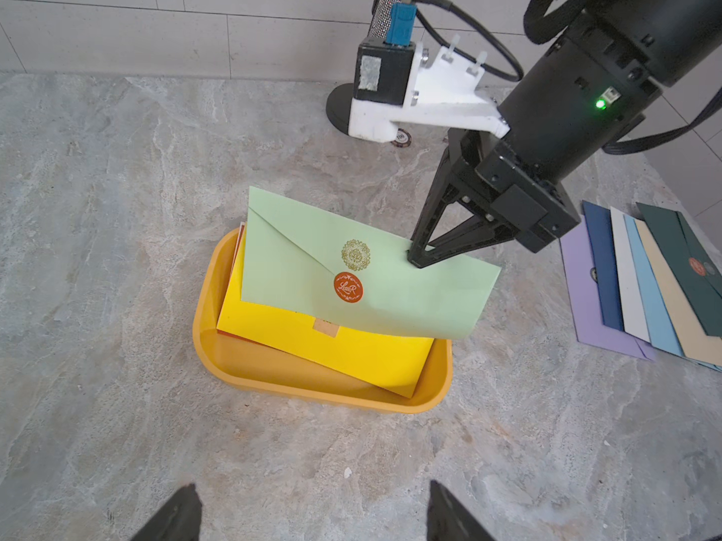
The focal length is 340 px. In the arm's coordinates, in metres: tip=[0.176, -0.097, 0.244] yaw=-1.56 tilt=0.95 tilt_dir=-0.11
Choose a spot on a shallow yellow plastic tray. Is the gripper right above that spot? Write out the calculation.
Shallow yellow plastic tray: at (316, 391)
Spot straight below the gripper: (274, 490)
Offset right in the image ≈ 0.033 m
Offset up in the image ≈ 0.076 m
Image right, in the arm's axes = (cos(yaw), sin(yaw)) = (cos(-1.56), sin(-1.56)) = (0.011, -1.000)
Image up, in the arm's axes = (-sin(yaw), cos(yaw)) = (1.000, 0.011)
Move = offset right × image right + offset up × image up = 0.033 × (0.011, -1.000) + 0.076 × (1.000, 0.011) = (0.076, -0.032) m
Target = tip + move = (0.176, -0.097) + (0.076, -0.032) = (0.252, -0.129) m
Length of the move = √(0.076² + (-0.032)²) = 0.082 m
Lined up (within 0.02 m)? 0.082 ≥ 0.02, so no
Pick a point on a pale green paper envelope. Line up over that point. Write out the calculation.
Pale green paper envelope: at (393, 302)
Spot straight below the gripper: (274, 490)
Offset right in the image ≈ 0.093 m
Offset up in the image ≈ 0.138 m
Image right, in the arm's axes = (cos(yaw), sin(yaw)) = (cos(-1.56), sin(-1.56)) = (0.011, -1.000)
Image up, in the arm's axes = (-sin(yaw), cos(yaw)) = (1.000, 0.011)
Move = offset right × image right + offset up × image up = 0.093 × (0.011, -1.000) + 0.138 × (1.000, 0.011) = (0.139, -0.091) m
Target = tip + move = (0.176, -0.097) + (0.139, -0.091) = (0.315, -0.188) m
Length of the move = √(0.139² + (-0.091)²) = 0.166 m
Lined up to begin with (within 0.02 m)? 0.166 ≥ 0.02, so no
